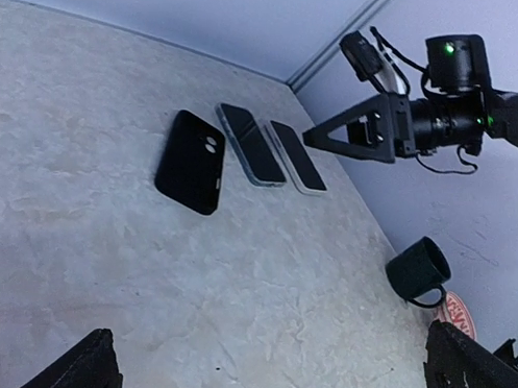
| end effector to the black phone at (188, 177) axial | 0.302 metres |
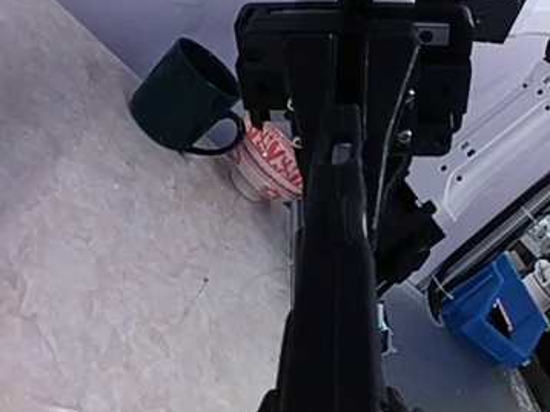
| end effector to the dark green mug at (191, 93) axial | 0.418 metres |
